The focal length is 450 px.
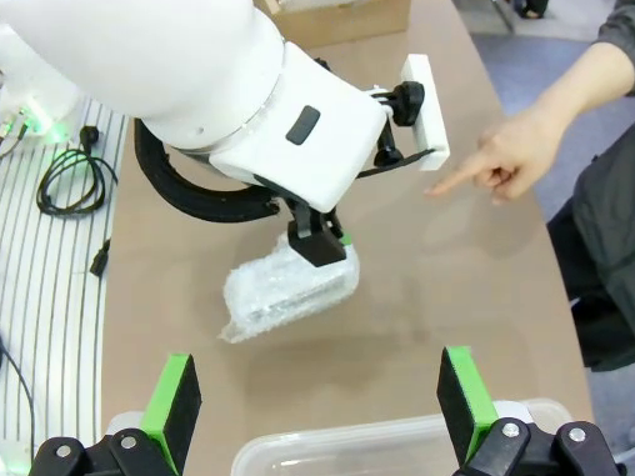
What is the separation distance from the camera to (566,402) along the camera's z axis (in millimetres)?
472

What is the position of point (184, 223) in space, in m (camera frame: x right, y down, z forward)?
(-0.177, -0.020, 0.590)

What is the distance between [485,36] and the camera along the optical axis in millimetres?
2035

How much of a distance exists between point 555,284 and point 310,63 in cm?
47.2

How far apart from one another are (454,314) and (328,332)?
154mm

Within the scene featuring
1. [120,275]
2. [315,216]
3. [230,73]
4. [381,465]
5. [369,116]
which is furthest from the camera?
[120,275]

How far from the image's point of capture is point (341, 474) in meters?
0.456

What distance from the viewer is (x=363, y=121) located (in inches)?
8.77

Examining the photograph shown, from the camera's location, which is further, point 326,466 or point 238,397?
point 238,397

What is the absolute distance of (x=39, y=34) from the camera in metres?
0.139

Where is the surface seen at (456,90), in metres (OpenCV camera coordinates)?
(0.226, -0.238, 0.689)

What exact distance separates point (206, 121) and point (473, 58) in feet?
2.185

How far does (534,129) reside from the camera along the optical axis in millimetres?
443

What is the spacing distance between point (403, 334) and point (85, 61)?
0.451 m

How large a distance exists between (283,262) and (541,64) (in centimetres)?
208.0

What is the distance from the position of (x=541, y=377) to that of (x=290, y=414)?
0.302 metres

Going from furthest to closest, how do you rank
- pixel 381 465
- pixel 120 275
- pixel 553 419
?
pixel 120 275
pixel 381 465
pixel 553 419

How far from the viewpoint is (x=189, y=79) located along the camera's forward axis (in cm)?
17.7

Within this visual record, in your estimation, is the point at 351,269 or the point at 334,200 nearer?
the point at 334,200

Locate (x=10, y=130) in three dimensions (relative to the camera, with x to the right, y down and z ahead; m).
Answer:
(-0.656, -0.229, 0.802)

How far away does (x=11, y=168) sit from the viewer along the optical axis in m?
0.808

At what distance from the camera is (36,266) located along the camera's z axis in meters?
0.711

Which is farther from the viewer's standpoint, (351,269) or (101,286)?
(101,286)
